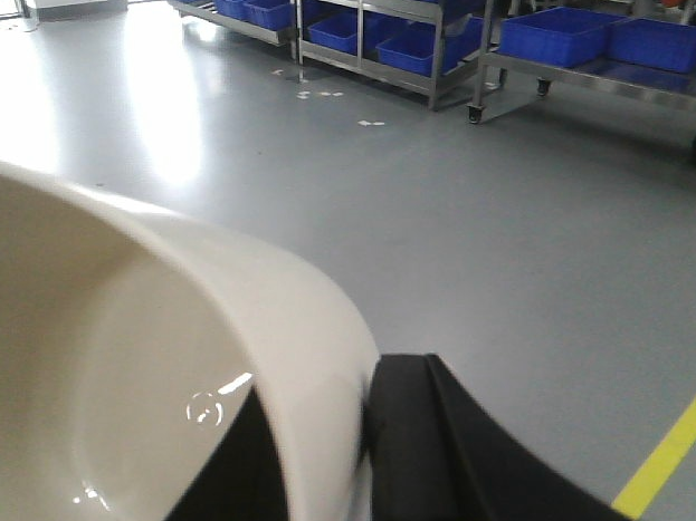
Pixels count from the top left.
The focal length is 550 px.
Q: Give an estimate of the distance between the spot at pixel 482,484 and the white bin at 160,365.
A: 14.7 centimetres
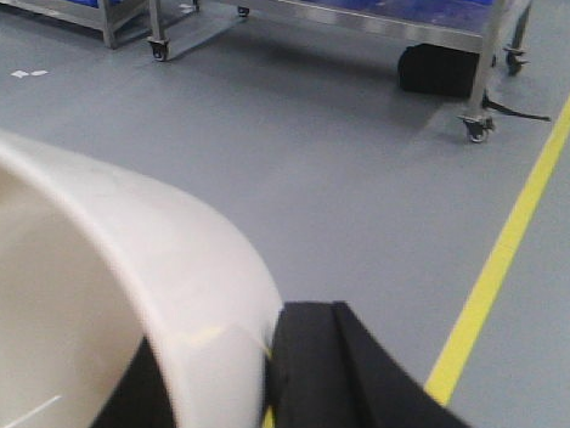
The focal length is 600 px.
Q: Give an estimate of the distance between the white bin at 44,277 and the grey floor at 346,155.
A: 190.8 centimetres
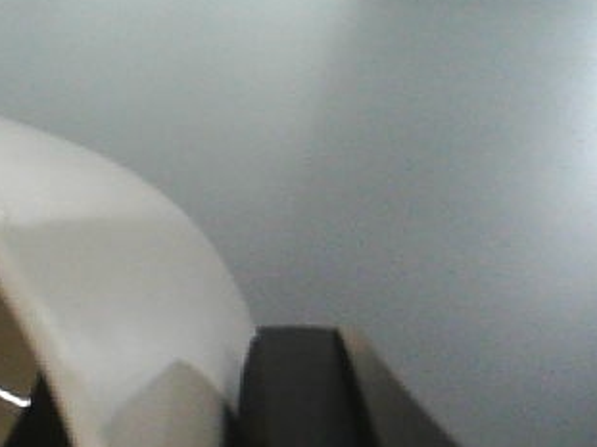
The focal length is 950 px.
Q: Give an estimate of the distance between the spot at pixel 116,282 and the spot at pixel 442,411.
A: 135.1 centimetres
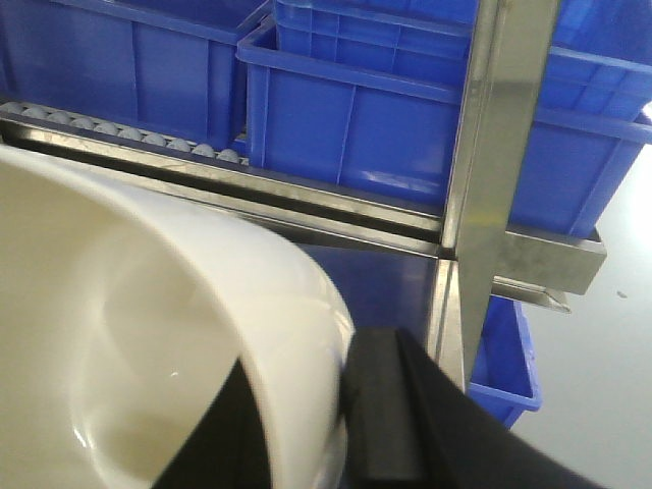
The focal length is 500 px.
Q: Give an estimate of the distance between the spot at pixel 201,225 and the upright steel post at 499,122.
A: 43.2 centimetres
